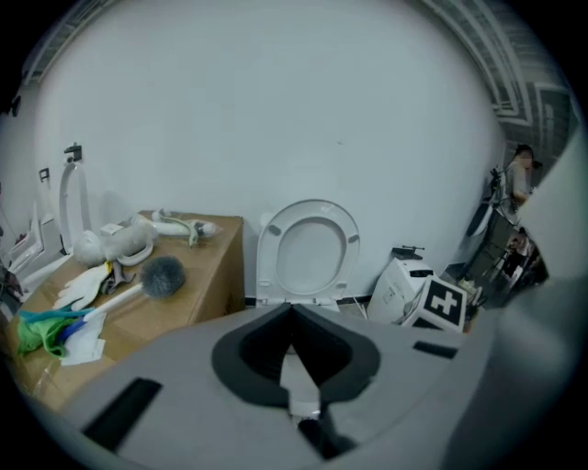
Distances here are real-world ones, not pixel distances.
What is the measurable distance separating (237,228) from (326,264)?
37.0 cm

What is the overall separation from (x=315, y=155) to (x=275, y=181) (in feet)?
0.667

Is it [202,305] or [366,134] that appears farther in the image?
[366,134]

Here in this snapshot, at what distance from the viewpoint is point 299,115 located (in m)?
0.453

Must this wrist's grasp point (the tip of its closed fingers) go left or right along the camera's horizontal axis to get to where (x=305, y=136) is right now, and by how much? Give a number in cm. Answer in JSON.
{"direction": "right", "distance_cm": 4.2}

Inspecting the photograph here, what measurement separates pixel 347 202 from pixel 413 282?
59.8 cm

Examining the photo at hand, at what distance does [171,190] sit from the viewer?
1.657 feet

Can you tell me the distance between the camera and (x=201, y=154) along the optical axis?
0.469m

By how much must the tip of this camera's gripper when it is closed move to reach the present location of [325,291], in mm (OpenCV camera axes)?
(122, 175, 416)

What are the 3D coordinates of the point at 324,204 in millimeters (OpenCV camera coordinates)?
(95, -92, 406)

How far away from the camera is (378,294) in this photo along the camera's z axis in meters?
0.843

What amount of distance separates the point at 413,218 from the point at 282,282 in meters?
0.927

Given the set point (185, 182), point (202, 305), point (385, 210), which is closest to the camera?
point (202, 305)

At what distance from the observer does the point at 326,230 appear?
44.7 cm

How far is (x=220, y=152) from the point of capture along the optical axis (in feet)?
1.571

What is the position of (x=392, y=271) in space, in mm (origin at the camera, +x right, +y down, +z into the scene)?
(641, 236, 767)

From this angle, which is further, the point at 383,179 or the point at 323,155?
the point at 383,179

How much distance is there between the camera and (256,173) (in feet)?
1.762

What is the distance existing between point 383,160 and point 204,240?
2.806 ft

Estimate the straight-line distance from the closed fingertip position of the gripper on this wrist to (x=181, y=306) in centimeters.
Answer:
25.9

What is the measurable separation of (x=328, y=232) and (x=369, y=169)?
1.379 ft

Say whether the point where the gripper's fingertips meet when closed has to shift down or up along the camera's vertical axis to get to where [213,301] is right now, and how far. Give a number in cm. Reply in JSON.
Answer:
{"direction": "down", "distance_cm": 11.3}

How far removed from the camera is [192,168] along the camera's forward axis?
48.5 centimetres

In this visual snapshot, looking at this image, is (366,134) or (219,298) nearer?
(219,298)

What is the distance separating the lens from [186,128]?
16.05 inches

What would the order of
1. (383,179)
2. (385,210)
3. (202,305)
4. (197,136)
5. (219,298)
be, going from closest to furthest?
1. (202,305)
2. (219,298)
3. (197,136)
4. (383,179)
5. (385,210)

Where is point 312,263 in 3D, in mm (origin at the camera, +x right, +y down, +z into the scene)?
(70, 104, 483)
